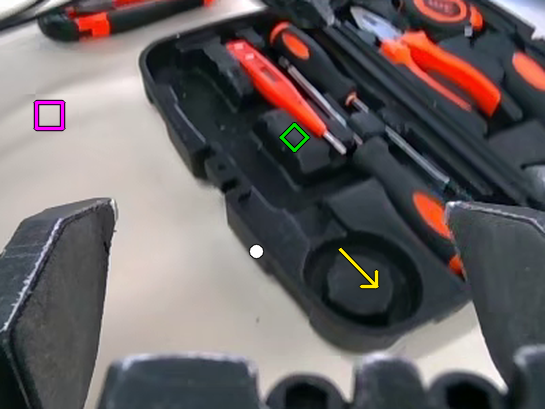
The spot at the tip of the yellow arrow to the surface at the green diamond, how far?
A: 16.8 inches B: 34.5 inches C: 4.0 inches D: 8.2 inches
C
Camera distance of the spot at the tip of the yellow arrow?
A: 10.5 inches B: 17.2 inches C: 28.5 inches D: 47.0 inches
A
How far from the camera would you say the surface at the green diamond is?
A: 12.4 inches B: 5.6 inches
A
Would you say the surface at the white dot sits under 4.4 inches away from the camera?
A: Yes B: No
B
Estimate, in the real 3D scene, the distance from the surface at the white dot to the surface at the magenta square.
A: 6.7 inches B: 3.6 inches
A
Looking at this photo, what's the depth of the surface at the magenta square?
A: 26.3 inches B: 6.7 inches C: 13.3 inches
C
